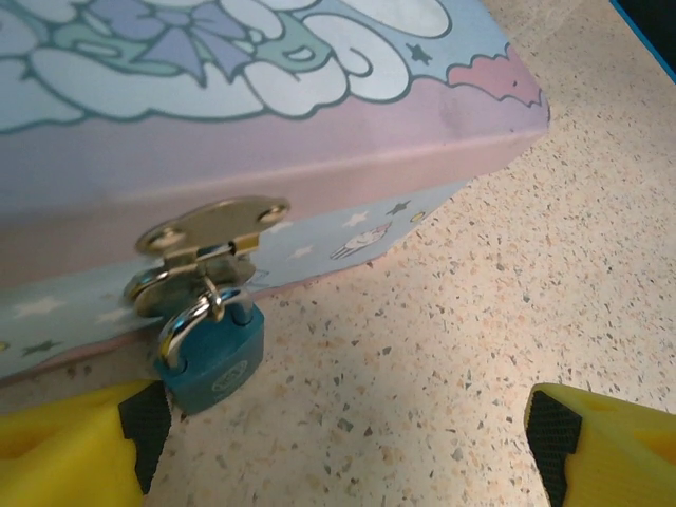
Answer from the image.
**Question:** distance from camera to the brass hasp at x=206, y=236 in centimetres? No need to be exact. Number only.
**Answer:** 6

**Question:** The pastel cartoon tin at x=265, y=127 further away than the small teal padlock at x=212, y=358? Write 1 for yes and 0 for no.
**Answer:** 0

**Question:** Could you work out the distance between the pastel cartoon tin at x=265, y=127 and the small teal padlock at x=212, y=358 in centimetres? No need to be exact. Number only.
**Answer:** 5

